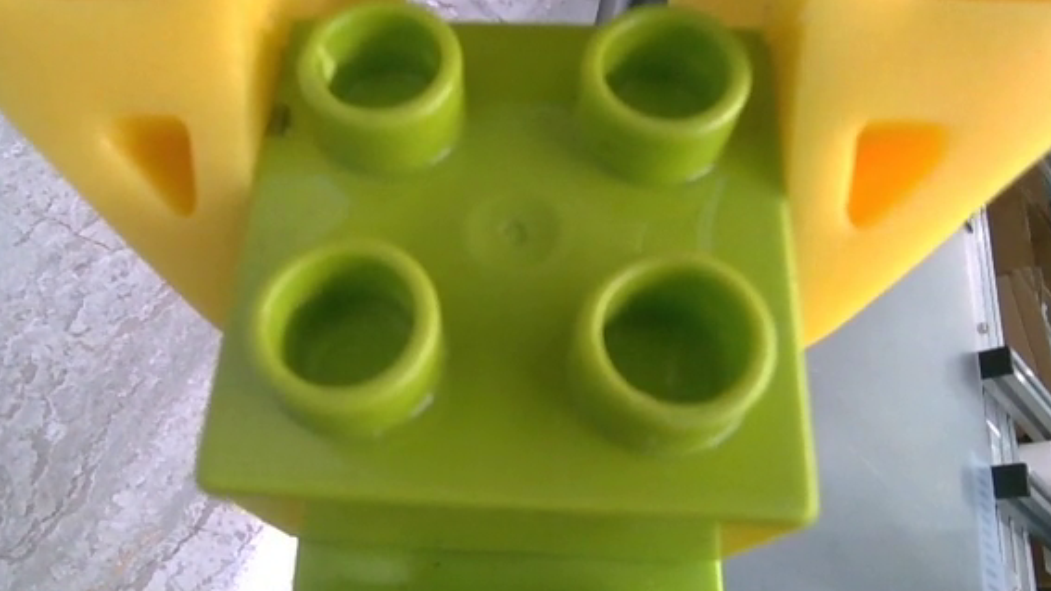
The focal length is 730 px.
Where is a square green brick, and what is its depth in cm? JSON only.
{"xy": [508, 338], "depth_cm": 4.0}
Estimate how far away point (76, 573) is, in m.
0.18
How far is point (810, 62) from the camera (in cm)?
3.8
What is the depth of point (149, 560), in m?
0.19
